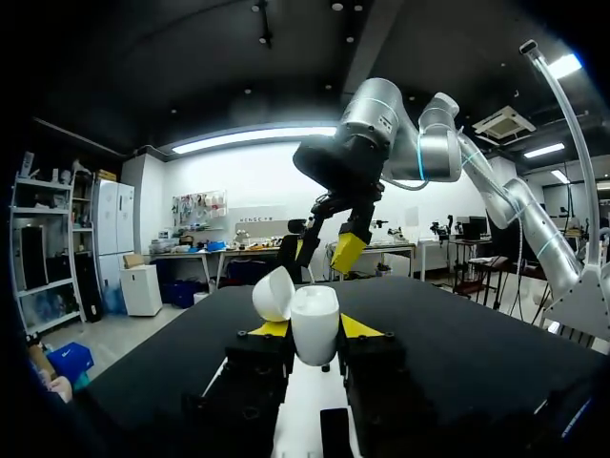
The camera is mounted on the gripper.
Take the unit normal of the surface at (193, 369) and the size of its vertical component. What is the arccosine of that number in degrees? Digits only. 0
